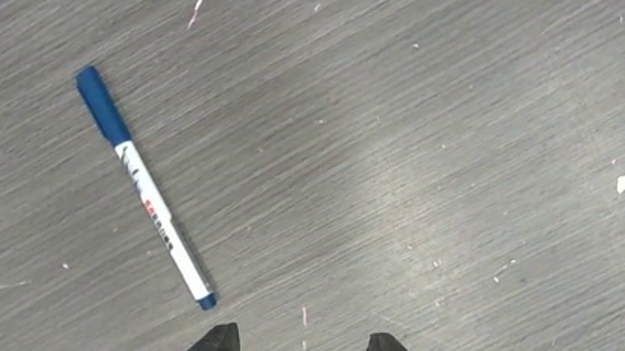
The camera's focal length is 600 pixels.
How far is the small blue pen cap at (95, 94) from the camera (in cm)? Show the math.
Physical span: about 4.0 cm
Edge pixels: (82, 69), (119, 141)
Apparent span = sqrt((119 - 82)^2 + (141 - 69)^2) = 81 px
Depth = focal length * physical span / apparent span = 600 * 4.0 / 81 = 29.6 cm
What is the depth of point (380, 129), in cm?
31.3
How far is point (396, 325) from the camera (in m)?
0.334
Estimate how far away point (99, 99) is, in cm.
30.8
